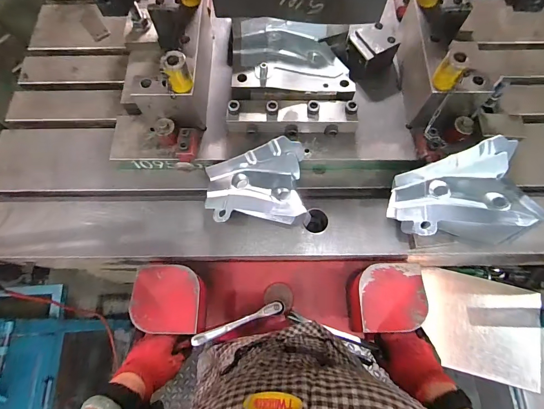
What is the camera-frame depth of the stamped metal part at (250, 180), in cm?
61.6
